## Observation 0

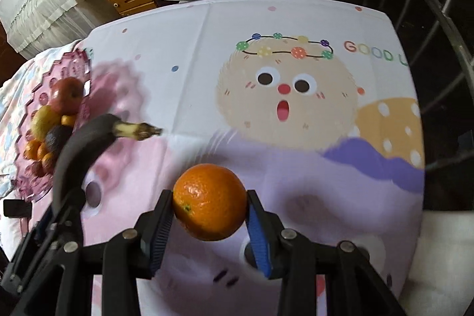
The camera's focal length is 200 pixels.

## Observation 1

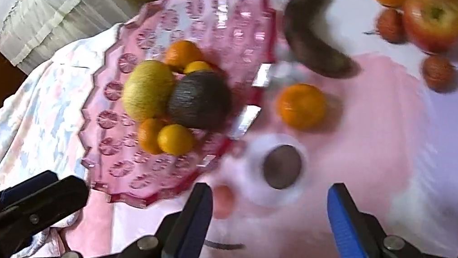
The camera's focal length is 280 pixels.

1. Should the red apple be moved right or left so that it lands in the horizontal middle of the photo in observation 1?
left
